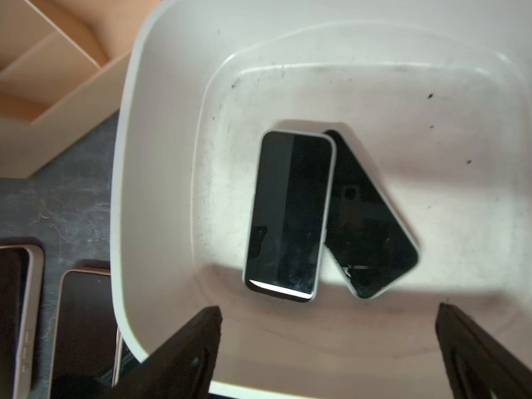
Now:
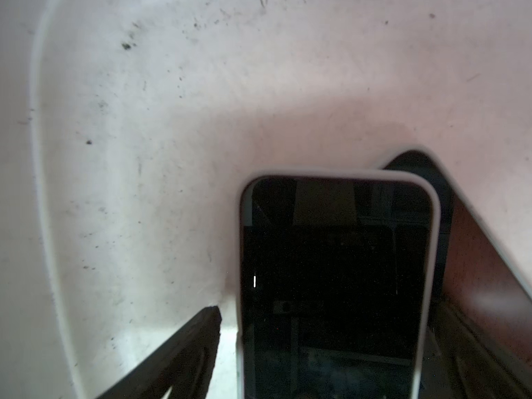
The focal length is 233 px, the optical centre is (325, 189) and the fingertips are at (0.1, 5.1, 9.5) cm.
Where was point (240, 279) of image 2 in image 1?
[258, 175]
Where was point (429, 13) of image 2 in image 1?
[349, 79]
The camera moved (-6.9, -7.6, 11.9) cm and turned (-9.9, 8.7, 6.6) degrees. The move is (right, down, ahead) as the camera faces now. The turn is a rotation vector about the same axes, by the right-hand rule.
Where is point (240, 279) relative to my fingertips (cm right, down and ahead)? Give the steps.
Match in image 1: (258, 175)
Lens distortion: small
Without the rotation = (258, 175) rotated by (9.9, -8.7, -6.6) degrees = (212, 142)
Shift in y = 142 − 279 = -137 px
Pixels from centre = 142 − 189 = -47 px
Depth = (focal length × move down − pixels from centre × move ahead) ÷ shift = (233 × (-7.6) − (-47) × 11.9) ÷ (-137) = (-1770.8 − (-559.3)) ÷ (-137) = -1211.5 ÷ (-137) = 8.8 cm
Right of the camera ≈ -3.3 cm
Down from the camera ≈ 3.2 cm
From the fingertips = (right, down, depth) − fingertips = (-3.3, 3.2, 8.8) − (0.1, 5.1, 9.5) = (-3.4, -1.9, -0.7) cm
Would closing now pinch that exact spot? no
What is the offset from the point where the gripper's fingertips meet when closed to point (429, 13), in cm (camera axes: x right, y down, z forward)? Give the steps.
Match in image 1: (349, 79)
Lens distortion: small
Without the rotation = (349, 79) rotated by (9.9, -8.7, -6.6) degrees = (298, 25)
Shift in x = 298 − 429 = -131 px
Pixels from centre = 298 − 325 = -27 px
Depth = (focal length × move right − pixels from centre × move ahead) ÷ shift = (233 × (-6.9) − (-27) × 11.9) ÷ (-131) = (-1607.7 − (-321.3)) ÷ (-131) = -1286.4 ÷ (-131) = 9.8 cm
Right of the camera ≈ 4.4 cm
Down from the camera ≈ -7.0 cm
From the fingertips = (right, down, depth) − fingertips = (4.4, -7.0, 9.8) − (0.1, 5.1, 9.5) = (4.3, -12.1, 0.3) cm
Would closing now pinch that exact spot? no
